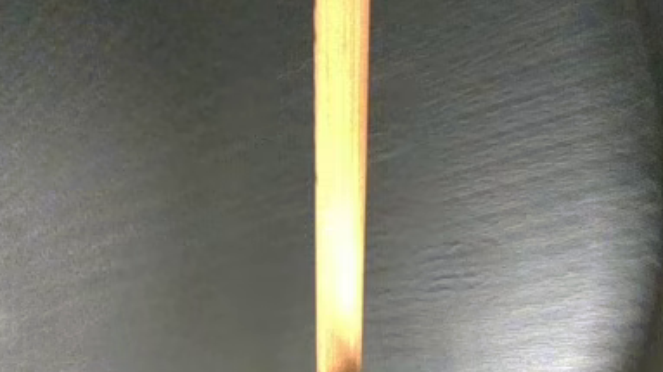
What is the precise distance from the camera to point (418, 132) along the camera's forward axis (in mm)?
138

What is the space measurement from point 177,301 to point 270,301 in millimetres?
26

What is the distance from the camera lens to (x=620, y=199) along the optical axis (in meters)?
0.142

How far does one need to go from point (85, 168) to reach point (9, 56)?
3.1 centimetres

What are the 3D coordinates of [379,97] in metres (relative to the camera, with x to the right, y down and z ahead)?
(0.011, -0.021, 0.135)

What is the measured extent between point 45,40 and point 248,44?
0.154 feet

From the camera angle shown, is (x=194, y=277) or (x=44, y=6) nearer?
(x=44, y=6)

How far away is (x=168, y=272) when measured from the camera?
0.489 ft

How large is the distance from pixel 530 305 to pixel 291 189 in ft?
0.238

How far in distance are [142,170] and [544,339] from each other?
0.386 ft

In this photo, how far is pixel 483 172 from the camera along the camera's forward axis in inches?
5.54

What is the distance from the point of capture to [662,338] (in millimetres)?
157

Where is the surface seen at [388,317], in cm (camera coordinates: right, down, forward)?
(1.6, 3.6, 15.3)

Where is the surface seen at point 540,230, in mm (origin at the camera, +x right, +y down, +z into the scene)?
(54, 12, 145)

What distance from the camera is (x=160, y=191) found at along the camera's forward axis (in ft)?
0.467

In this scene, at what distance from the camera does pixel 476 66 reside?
133mm

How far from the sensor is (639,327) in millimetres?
154

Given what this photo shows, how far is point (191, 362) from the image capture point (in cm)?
15.8

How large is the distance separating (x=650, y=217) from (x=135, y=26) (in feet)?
0.444

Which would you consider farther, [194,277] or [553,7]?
[194,277]
